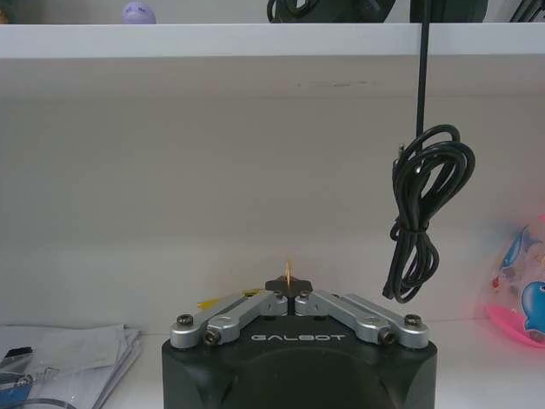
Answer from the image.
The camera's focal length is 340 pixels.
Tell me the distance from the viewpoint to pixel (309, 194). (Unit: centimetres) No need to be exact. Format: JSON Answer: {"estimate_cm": 46}
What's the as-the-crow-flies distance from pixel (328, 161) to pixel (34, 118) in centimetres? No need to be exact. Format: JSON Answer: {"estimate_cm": 37}
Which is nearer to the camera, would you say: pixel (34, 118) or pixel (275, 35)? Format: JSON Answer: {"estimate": "pixel (275, 35)"}
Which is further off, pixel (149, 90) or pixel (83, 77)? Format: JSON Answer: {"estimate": "pixel (149, 90)"}
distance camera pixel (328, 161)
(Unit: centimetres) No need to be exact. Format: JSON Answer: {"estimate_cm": 45}
